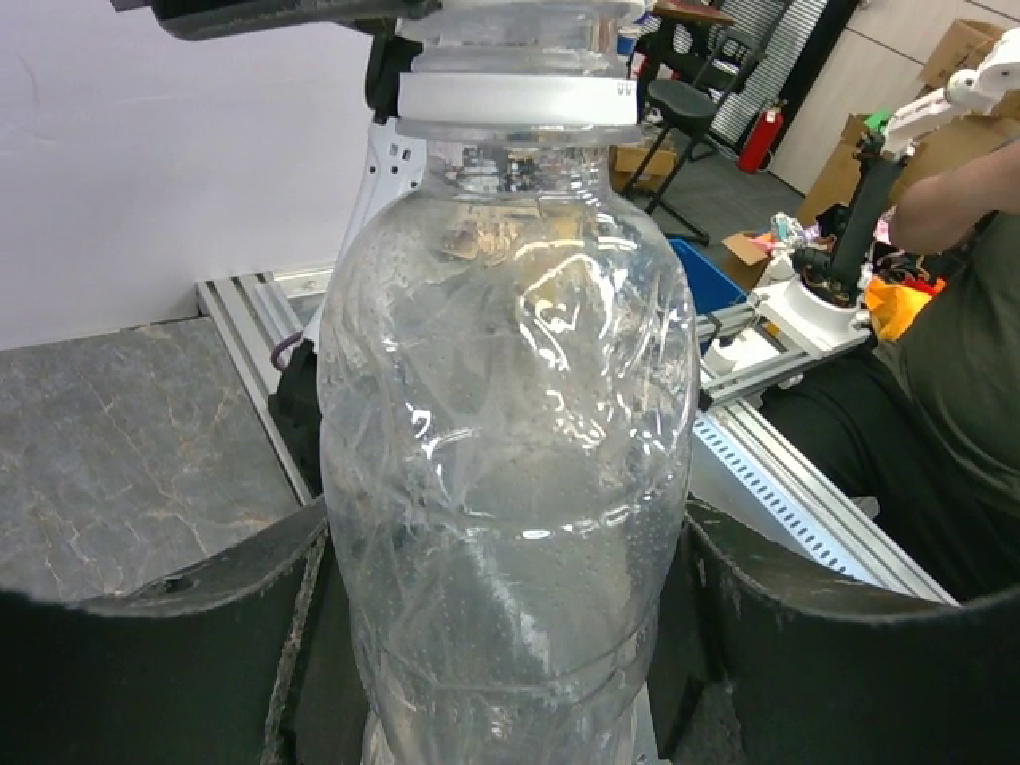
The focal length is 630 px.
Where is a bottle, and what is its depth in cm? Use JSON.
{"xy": [507, 349], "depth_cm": 7.0}
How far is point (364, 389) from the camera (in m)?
0.074
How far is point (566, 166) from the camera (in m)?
0.075
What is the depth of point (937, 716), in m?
0.042
